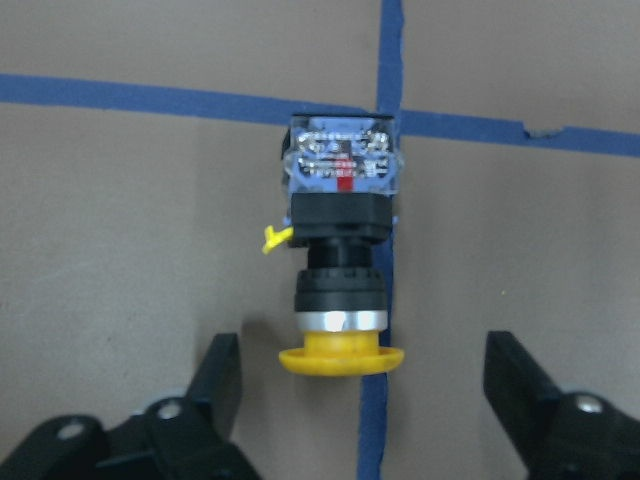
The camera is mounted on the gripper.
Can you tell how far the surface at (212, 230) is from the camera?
16.4 cm
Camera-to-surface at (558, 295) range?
17.7 cm
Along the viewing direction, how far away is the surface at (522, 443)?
12.2 cm
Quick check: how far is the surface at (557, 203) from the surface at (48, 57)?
19.3 cm
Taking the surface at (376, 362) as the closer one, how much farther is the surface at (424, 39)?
4.5 cm
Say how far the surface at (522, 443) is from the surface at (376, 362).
4.3 cm
